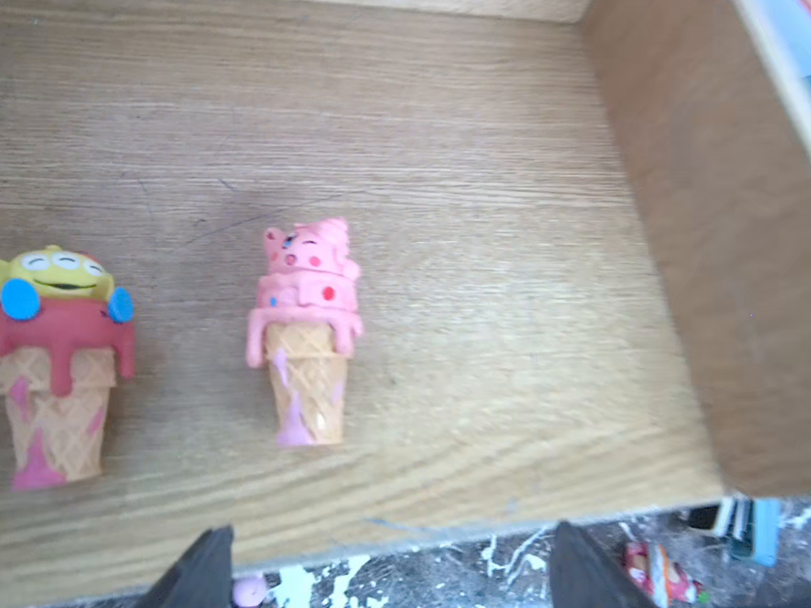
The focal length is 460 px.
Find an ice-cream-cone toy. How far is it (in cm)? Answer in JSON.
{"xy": [54, 328], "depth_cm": 13.2}
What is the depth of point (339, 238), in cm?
16.3
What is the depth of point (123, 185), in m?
0.190
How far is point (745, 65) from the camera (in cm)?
17.5
